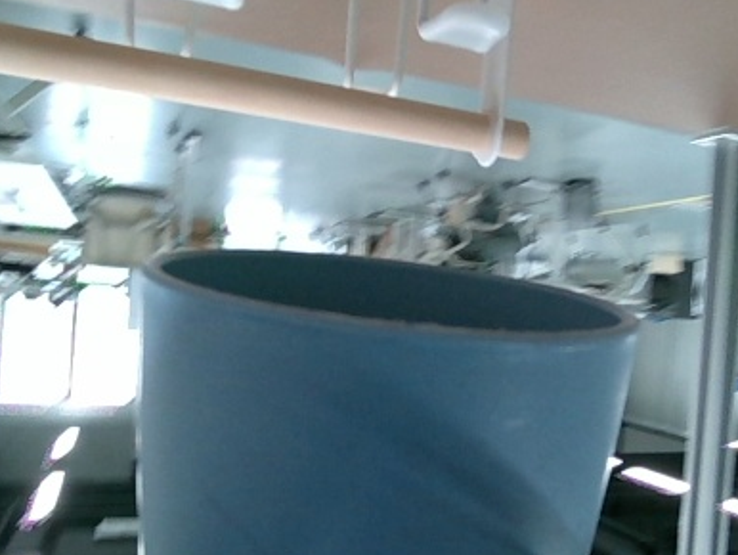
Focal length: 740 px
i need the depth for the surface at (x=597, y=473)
10.0 centimetres
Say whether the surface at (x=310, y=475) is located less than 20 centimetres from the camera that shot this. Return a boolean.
true
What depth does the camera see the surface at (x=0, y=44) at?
20.9 centimetres
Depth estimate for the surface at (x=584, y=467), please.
9.7 centimetres
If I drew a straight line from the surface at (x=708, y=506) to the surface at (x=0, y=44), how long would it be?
88.8 centimetres
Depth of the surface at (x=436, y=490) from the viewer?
8.7 centimetres
